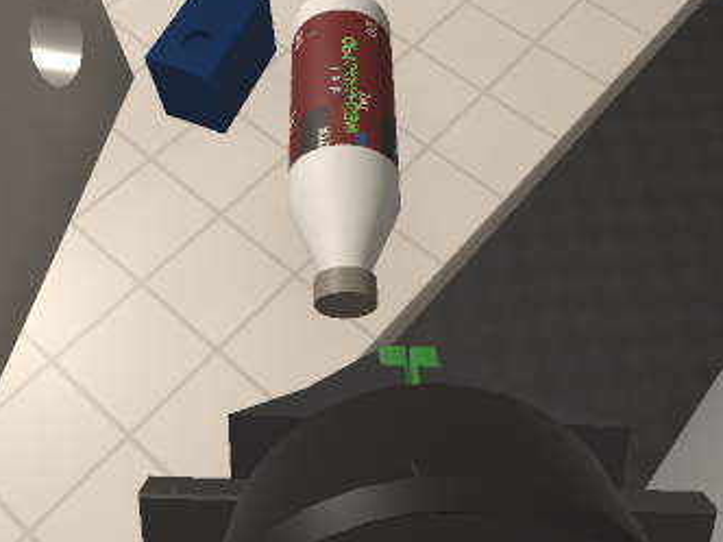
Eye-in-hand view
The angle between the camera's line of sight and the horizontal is 62°.
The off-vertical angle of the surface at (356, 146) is 77°.
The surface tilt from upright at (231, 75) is 0°.
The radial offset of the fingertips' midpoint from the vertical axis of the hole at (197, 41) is 24 cm.
